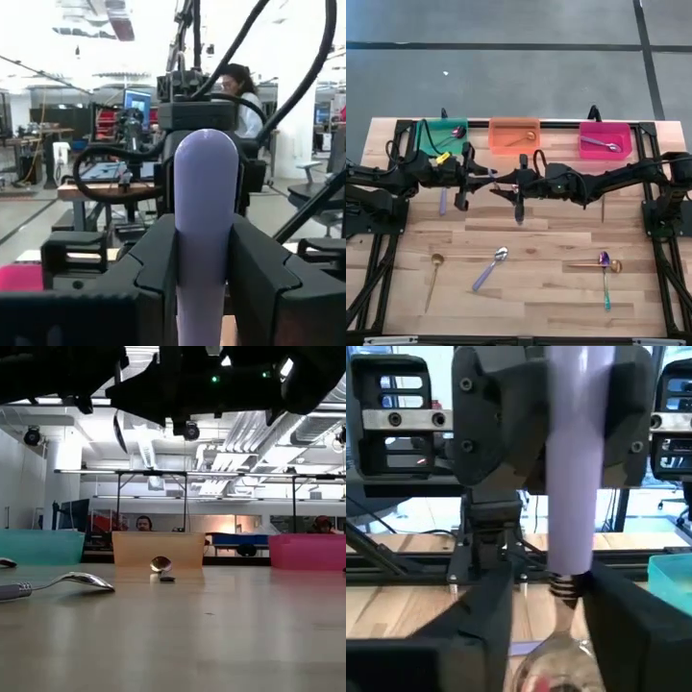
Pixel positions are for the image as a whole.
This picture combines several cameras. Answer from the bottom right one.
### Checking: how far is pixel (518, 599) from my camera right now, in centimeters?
Roughly 46.1 cm from the viewpoint.

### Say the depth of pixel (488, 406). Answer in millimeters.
Pixel (488, 406) sits about 126 mm away.

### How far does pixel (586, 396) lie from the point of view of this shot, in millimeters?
Close to 76 mm.

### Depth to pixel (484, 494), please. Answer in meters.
0.436 m.

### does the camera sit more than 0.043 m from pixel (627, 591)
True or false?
True.

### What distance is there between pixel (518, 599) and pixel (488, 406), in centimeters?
It comes to 37.3 cm.

